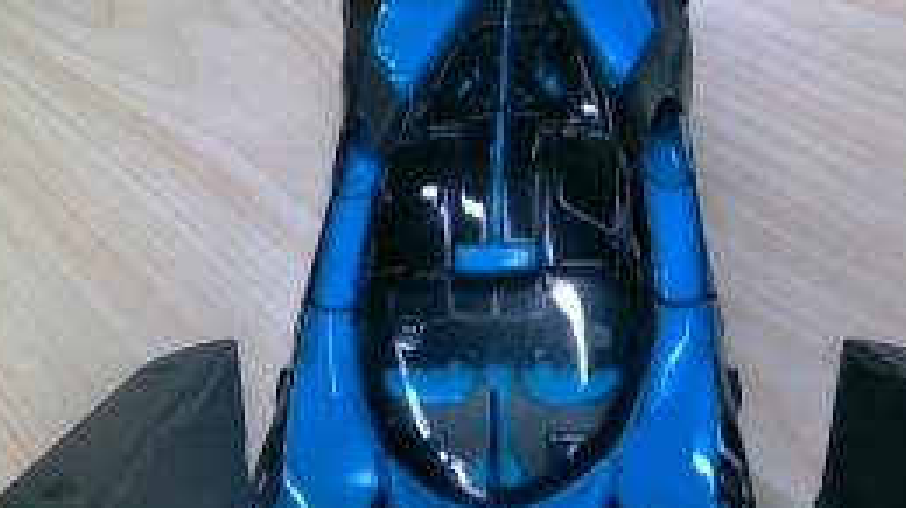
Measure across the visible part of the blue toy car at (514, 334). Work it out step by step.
True size: about 6.3 cm
Opposite edges: (299, 334), (718, 334)
Apparent size = 718 - 299 = 419 px
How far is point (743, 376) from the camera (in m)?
0.133
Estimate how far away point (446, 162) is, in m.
0.124
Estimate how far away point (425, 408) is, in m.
0.109
